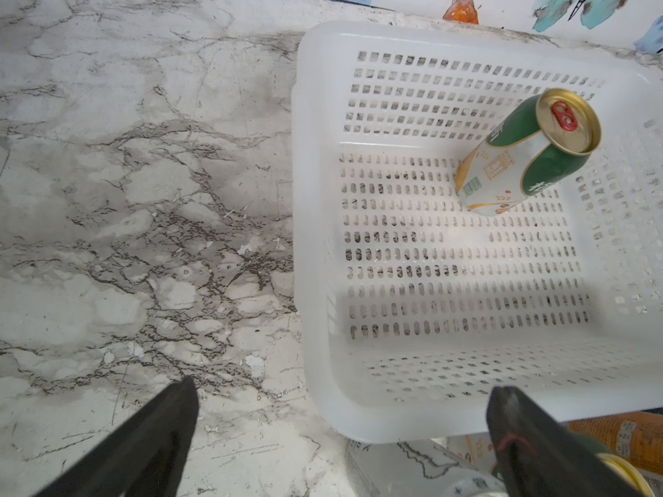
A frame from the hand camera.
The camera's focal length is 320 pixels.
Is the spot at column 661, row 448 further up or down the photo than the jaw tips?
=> Down
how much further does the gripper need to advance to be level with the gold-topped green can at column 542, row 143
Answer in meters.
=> 0.164 meters
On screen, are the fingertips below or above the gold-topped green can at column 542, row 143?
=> Below
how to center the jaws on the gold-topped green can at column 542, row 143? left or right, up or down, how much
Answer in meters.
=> Right: 0.144 meters and up: 0.032 meters
